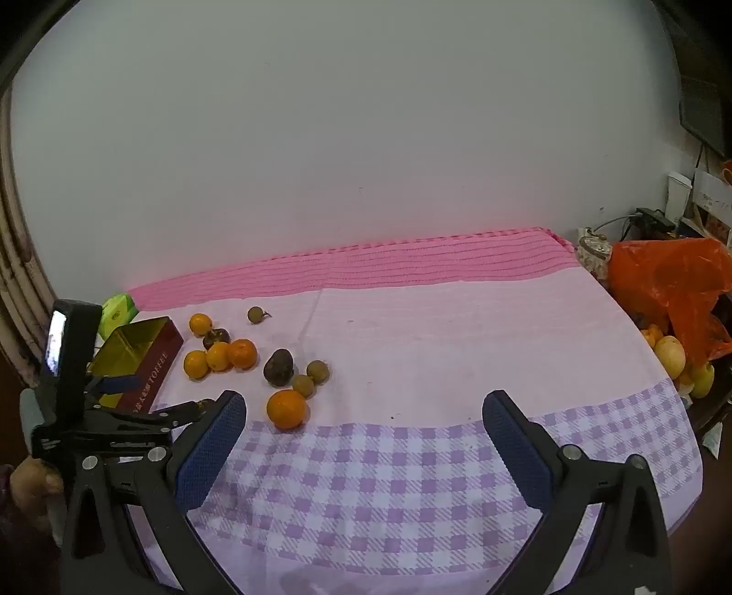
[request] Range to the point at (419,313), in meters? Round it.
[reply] Approximately 0.38 m.
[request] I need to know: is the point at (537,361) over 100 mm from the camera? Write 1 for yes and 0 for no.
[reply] 1
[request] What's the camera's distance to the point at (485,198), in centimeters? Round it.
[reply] Approximately 48 cm.
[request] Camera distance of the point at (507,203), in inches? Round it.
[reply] Approximately 19 in.
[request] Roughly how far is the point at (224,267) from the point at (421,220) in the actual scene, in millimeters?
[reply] Approximately 462 mm.
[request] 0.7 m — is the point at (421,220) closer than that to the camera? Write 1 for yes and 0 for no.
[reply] 1
